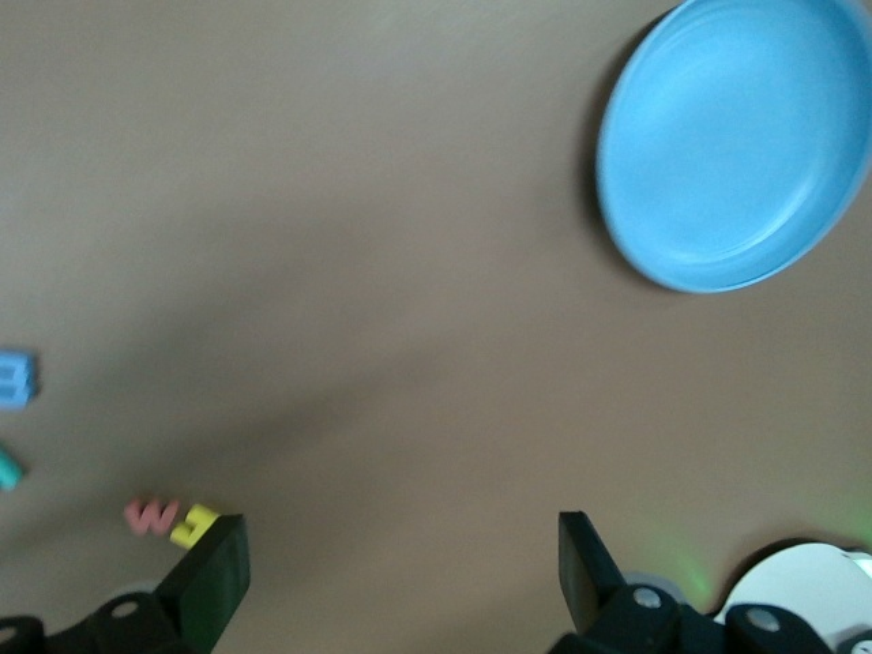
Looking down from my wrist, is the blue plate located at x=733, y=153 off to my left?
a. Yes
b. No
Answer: b
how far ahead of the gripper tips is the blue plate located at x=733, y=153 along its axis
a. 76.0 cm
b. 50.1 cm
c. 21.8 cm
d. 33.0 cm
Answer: c
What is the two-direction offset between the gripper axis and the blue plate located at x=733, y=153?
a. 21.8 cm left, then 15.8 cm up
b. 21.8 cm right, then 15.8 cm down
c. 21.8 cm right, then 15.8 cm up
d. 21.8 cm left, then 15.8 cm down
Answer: c
